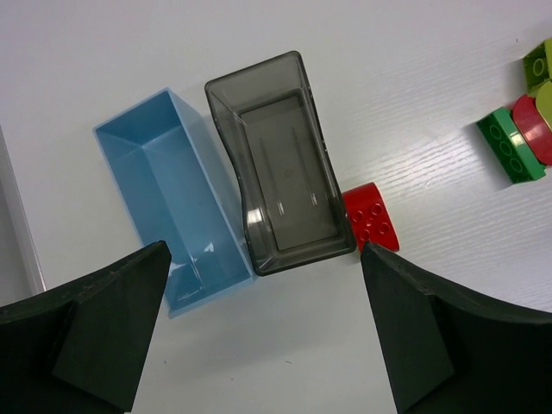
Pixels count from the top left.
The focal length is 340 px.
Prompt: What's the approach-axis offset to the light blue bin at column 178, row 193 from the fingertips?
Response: 0.144 m from the fingertips.

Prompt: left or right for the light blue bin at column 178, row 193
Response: Left for the light blue bin at column 178, row 193.

